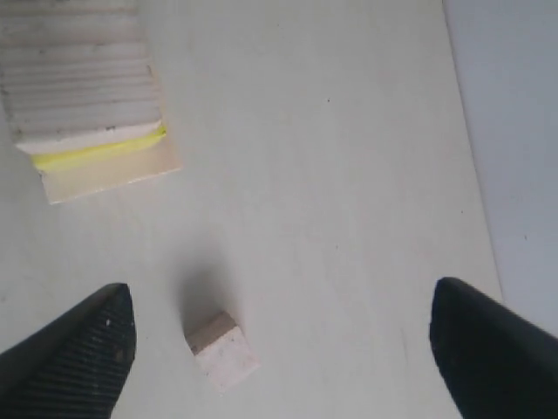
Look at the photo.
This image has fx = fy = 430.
Q1. In the image, to point at the small cube, up or down for the end effector? Answer in JSON.
A1. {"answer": "down"}

Q2. How far ahead, along the approach direction, is the small cube from the gripper fingers (millimeters)? Answer in JSON.
A2. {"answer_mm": 165}

Q3. Is the gripper to the left of the small cube in the image? Answer in JSON.
A3. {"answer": false}

